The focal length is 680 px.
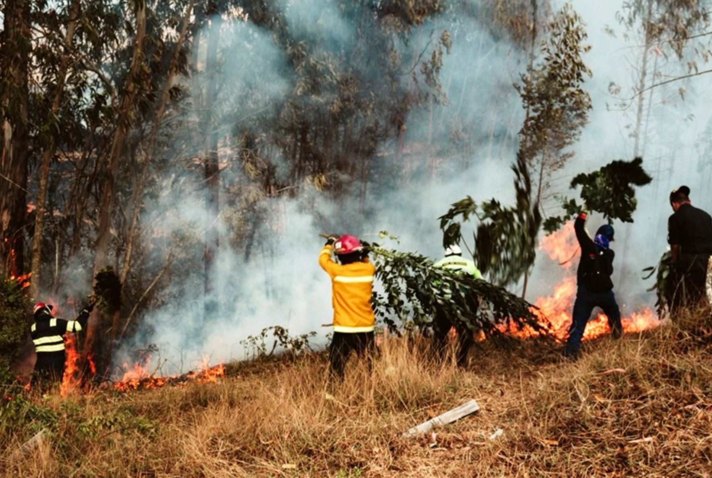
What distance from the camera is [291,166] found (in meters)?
17.9

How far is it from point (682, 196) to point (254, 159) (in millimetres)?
12481

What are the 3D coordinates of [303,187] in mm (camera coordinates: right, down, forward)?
(-1400, -1362, 18059)

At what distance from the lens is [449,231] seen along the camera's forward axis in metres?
6.95

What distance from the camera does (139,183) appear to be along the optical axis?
50.2ft

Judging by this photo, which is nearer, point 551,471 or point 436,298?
point 551,471

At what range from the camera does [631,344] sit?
5.05m

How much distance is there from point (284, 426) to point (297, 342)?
16.9ft

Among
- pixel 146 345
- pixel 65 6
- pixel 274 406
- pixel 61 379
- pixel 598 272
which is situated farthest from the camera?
pixel 146 345

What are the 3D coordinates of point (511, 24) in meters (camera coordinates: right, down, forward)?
(4.38, -6.05, 19.24)

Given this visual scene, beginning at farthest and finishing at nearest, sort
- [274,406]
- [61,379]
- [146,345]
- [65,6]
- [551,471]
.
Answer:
[146,345] → [65,6] → [61,379] → [274,406] → [551,471]

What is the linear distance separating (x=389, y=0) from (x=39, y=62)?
9.89 m

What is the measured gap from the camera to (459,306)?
6514mm

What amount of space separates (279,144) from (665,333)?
542 inches

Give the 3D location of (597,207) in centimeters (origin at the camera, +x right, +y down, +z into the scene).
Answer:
(249, -32, 701)

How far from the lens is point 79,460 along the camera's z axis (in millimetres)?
4679

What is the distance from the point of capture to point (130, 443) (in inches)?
190

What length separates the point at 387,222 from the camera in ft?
62.9

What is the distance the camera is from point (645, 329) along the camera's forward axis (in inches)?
256

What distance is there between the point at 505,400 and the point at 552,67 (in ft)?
34.0

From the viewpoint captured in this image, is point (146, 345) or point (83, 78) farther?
point (146, 345)

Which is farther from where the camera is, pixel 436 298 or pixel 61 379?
pixel 61 379

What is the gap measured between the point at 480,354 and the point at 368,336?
162 cm
